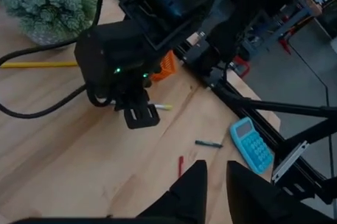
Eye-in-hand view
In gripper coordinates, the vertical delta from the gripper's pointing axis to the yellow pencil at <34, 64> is 0.025 m up.
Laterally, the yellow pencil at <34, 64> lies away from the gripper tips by 0.294 m to the left.
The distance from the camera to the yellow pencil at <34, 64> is 0.410 m.
